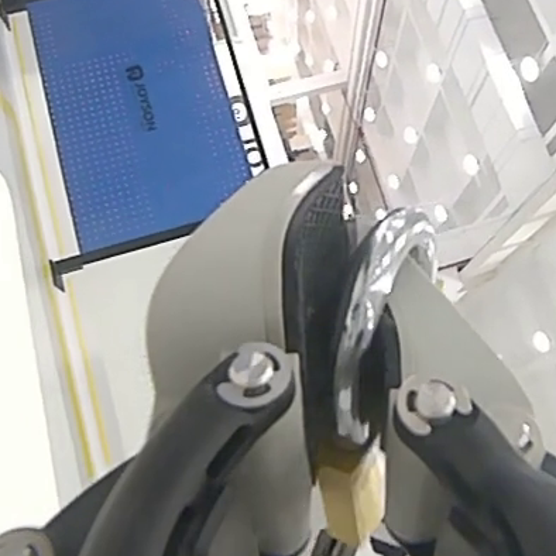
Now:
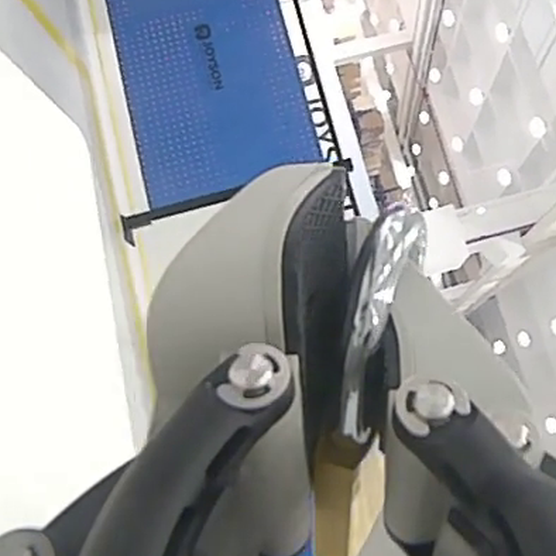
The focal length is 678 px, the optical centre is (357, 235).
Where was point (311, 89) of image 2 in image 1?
[245, 130]
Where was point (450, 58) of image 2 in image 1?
[384, 98]
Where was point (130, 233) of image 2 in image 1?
[59, 278]
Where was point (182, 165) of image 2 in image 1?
[114, 208]
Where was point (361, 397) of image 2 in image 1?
moved
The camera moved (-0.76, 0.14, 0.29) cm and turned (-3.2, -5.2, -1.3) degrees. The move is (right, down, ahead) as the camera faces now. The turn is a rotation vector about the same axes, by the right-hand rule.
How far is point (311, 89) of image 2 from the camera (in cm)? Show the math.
Same point in image 1: (245, 130)
Lens distortion: small
Corrected for the turn = (245, 130) rotated by (3.2, 5.2, 1.3) degrees = (309, 90)
Disparity in x = 309 − 311 = -2 px, too small to triangulate
Depth ≈ 350.4 cm
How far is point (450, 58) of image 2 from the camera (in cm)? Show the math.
Same point in image 1: (384, 98)
Lens distortion: small
Corrected for the turn = (384, 98) rotated by (3.2, 5.2, 1.3) degrees = (450, 58)
Disparity in x = 450 − 450 = 0 px, too small to triangulate
Depth ≈ 675.2 cm
